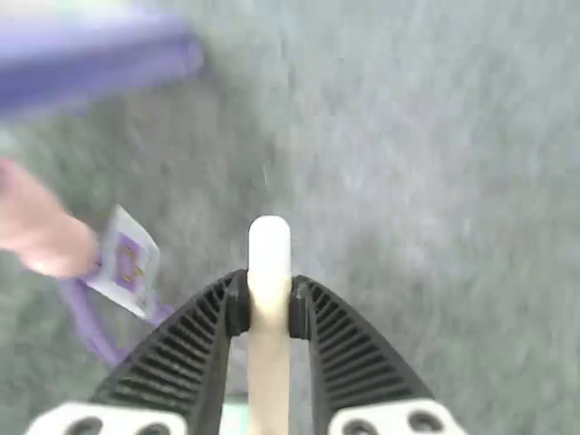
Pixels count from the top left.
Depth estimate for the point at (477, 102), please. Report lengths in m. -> 0.220 m
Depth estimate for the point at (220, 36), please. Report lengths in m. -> 0.225 m
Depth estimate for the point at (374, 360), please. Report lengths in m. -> 0.094 m
